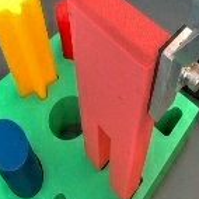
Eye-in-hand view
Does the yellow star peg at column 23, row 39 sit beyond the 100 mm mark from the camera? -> Yes.
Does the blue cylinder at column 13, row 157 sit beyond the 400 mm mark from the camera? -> No.
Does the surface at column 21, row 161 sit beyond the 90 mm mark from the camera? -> Yes.
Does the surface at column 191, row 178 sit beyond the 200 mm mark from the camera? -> Yes.
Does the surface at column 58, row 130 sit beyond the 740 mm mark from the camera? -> No.
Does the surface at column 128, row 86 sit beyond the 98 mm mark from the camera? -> Yes.
